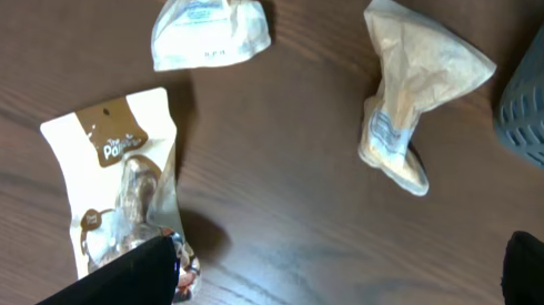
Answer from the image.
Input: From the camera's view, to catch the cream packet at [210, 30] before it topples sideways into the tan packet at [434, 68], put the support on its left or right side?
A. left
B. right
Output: B
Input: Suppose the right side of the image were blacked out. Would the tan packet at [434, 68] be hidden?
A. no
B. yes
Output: B
